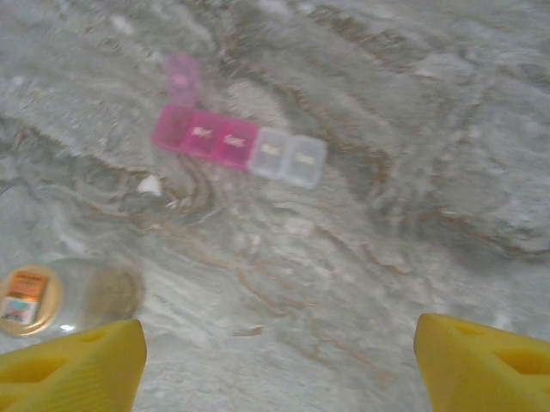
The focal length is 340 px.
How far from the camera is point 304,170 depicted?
0.878ft

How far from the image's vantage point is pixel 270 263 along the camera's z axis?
0.887 feet

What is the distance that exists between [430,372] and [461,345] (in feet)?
0.06

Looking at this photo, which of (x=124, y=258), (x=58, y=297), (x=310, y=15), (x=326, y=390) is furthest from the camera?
(x=310, y=15)

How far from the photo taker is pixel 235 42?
32.8 cm

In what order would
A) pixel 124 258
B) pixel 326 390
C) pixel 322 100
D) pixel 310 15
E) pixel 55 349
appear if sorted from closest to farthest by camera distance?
pixel 55 349 → pixel 326 390 → pixel 124 258 → pixel 322 100 → pixel 310 15

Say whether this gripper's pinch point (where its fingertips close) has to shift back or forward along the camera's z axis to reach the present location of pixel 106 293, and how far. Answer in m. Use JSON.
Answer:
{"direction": "forward", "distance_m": 0.128}

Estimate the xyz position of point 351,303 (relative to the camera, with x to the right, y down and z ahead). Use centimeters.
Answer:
(5.9, 7.6, 26.0)

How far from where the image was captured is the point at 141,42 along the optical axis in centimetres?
33.2

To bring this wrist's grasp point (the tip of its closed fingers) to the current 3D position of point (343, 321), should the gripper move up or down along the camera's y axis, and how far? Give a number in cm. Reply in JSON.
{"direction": "down", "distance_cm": 5.3}

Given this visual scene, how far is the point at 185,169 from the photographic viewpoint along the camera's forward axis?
0.965 ft

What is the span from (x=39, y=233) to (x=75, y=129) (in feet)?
0.33

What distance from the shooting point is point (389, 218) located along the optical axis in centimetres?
27.7

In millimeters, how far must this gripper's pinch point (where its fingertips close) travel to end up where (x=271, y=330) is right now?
174

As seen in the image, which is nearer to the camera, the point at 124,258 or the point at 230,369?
the point at 230,369

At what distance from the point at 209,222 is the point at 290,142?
0.310 feet

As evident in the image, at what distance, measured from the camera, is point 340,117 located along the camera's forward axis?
30.3 cm

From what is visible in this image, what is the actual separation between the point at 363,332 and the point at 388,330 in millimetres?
19

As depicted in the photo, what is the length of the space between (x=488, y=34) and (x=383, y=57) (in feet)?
0.35

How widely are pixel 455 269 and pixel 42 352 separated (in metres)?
0.27

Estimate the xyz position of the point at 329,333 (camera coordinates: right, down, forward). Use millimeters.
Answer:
(41, 97, 255)

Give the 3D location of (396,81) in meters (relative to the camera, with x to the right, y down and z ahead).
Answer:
(0.112, -0.117, 0.312)

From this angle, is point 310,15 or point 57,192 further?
point 310,15

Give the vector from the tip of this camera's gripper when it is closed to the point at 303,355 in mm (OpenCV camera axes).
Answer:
(20, 77, 158)

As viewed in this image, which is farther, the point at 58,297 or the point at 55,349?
the point at 58,297

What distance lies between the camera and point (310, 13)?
33.5cm

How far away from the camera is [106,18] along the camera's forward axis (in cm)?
34.1
